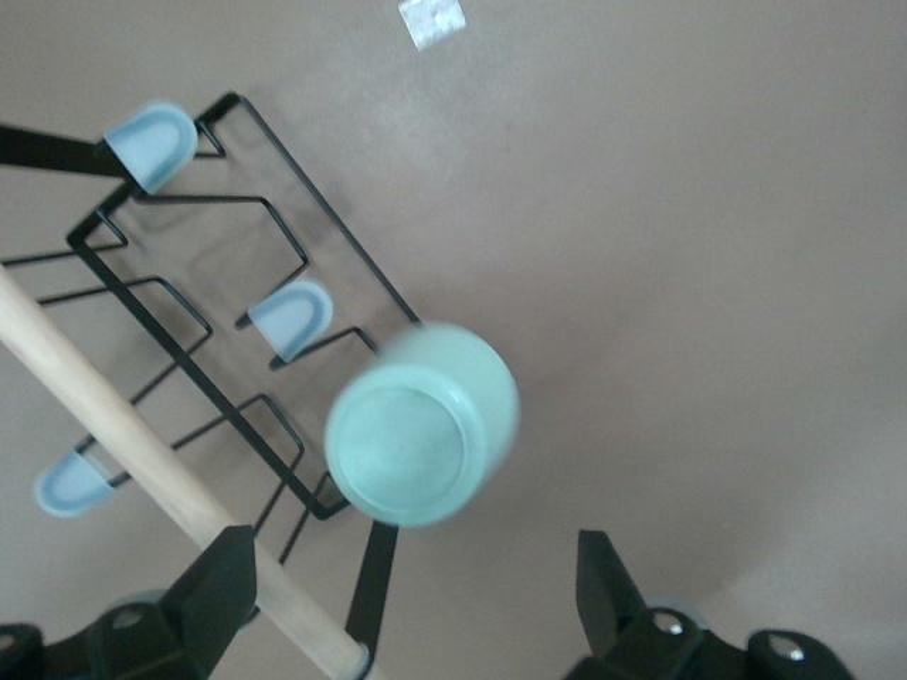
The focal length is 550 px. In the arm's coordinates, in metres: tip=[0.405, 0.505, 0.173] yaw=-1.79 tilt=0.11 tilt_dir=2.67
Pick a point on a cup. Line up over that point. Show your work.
Cup: pixel (421, 442)
Where the gripper would land: (429, 480)
Error right in the image ≈ -0.003 m
Error up in the image ≈ 0.014 m
Image right, in the arm's axes = (cos(yaw), sin(yaw)) = (cos(-1.79), sin(-1.79)) = (-0.217, -0.976)
Image up, in the arm's axes = (-sin(yaw), cos(yaw)) = (0.976, -0.217)
Move = error right * image right + error up * image up = -0.003 * (-0.217, -0.976) + 0.014 * (0.976, -0.217) = (0.014, 0.000) m
New position = tip + move = (0.405, 0.505) + (0.014, 0.000) = (0.419, 0.505) m
Length of the move = sqrt(0.014^2 + 0.000^2) = 0.014 m
Lined up to begin with (within 0.02 m)? 0.014 < 0.02, so yes
